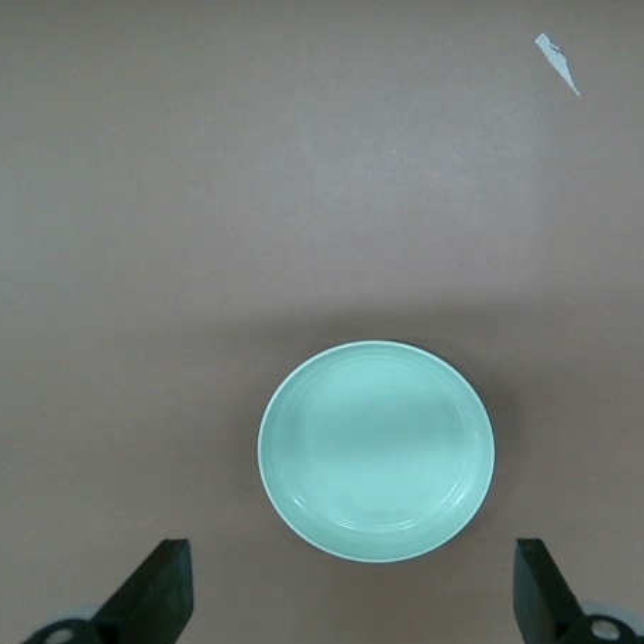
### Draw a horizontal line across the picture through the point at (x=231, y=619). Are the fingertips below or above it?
above

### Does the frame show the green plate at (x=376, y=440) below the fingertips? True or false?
false

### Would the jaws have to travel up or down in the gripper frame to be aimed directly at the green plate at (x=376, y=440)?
down

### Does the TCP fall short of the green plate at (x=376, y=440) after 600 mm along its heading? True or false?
false

